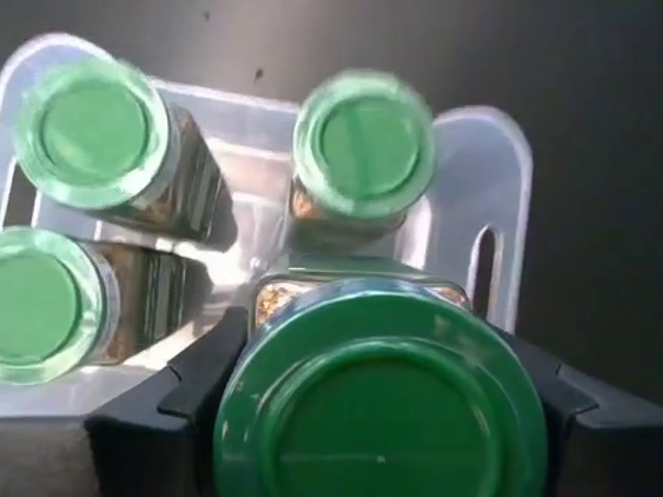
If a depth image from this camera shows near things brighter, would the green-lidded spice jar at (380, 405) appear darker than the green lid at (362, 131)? No.
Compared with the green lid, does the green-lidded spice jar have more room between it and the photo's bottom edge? No.
